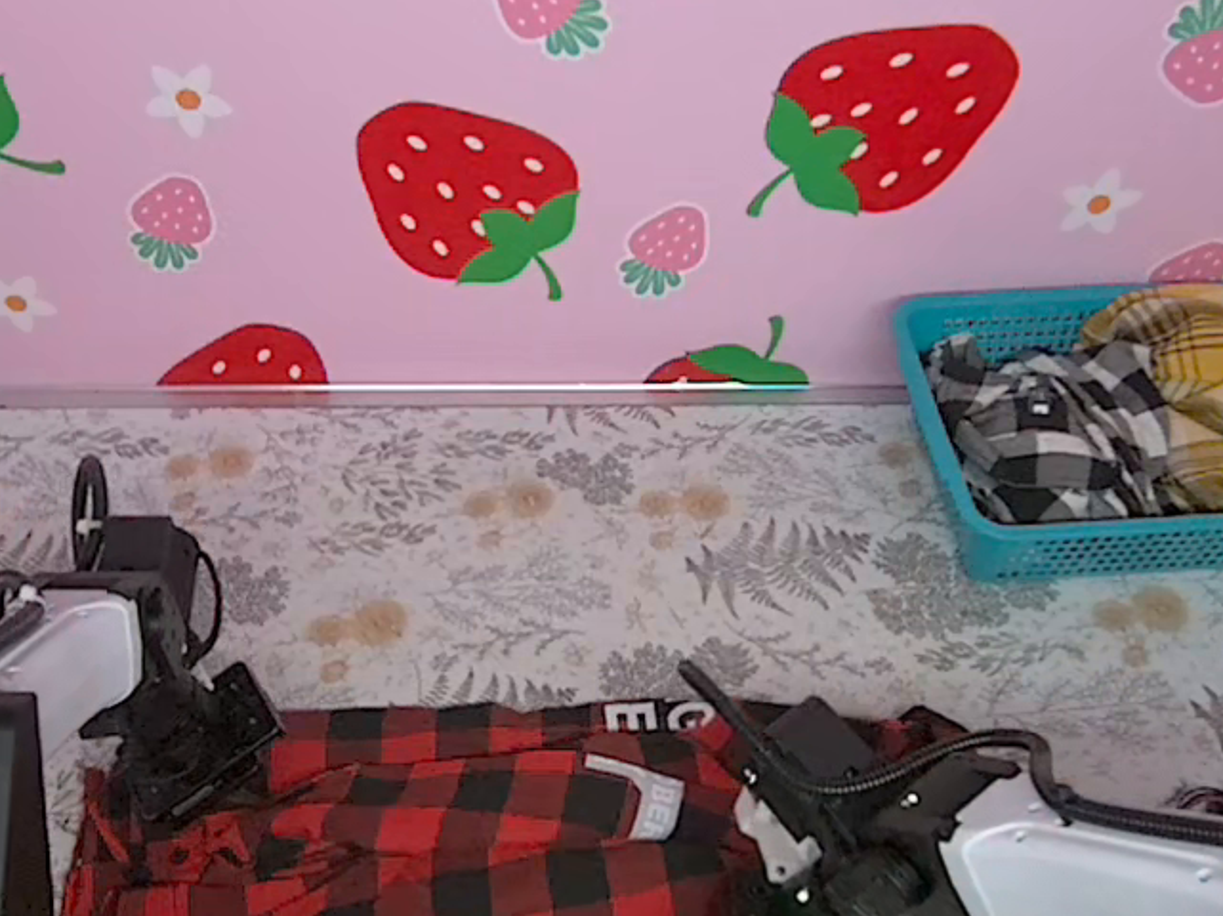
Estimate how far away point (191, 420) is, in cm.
122.2
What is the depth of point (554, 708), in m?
1.036
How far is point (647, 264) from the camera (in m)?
1.176
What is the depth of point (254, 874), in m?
0.933
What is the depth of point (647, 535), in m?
1.140
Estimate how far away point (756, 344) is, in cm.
124.1
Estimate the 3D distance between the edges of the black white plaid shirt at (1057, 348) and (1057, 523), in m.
0.176
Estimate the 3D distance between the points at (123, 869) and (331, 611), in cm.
25.5
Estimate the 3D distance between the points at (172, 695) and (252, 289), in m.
0.467
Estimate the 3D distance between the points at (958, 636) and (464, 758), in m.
0.398
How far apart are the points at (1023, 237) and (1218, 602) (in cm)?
33.4
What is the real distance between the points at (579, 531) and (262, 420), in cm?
30.1
